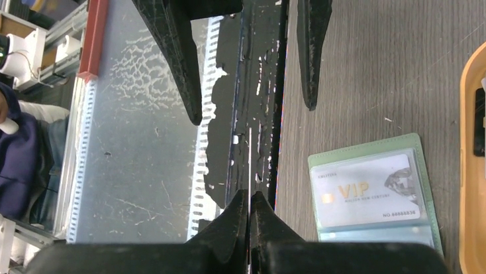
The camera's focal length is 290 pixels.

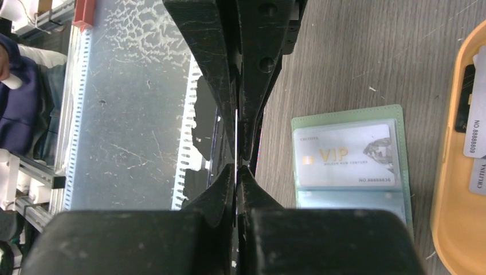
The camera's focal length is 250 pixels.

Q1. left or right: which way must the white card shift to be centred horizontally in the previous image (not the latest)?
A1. left

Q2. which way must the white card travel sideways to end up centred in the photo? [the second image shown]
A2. left

